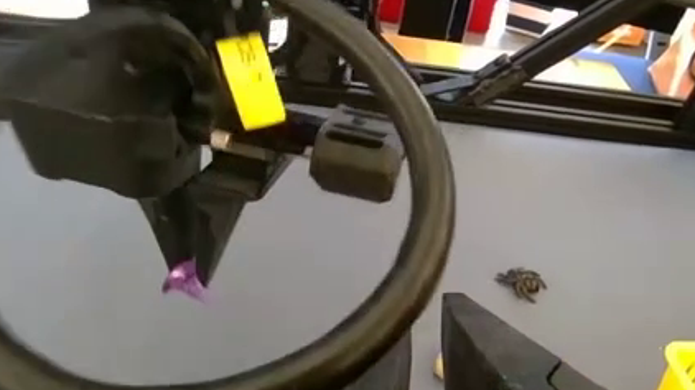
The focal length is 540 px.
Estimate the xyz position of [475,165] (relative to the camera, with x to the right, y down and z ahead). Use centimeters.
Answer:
(10.4, -2.4, 43.4)

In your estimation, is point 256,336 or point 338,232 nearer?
point 256,336

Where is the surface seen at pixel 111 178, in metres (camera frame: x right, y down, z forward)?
(-0.071, -0.005, 0.162)

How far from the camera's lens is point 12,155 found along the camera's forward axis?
38.1cm

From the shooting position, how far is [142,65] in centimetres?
15.6

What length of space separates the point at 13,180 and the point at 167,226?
203mm

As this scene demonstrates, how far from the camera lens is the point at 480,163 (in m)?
0.437

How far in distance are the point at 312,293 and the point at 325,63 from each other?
0.227 meters

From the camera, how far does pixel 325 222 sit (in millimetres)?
365

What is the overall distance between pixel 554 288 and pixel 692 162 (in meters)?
0.237

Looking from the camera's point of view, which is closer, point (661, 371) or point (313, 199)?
point (661, 371)

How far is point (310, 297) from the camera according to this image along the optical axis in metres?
0.315

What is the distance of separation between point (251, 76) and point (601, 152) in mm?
393

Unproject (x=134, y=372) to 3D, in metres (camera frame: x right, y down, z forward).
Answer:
(-0.108, 0.090, 0.266)

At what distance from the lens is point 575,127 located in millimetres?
485

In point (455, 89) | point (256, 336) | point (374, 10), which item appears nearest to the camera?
point (256, 336)

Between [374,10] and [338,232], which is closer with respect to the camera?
[338,232]

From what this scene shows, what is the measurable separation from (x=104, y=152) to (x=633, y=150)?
46.1 cm

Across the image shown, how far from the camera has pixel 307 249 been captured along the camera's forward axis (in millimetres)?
344

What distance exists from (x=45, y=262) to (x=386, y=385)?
1.009ft

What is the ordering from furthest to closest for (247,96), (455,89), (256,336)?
(455,89), (256,336), (247,96)

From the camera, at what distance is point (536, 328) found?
0.316 meters

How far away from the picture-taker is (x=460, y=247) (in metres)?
0.361
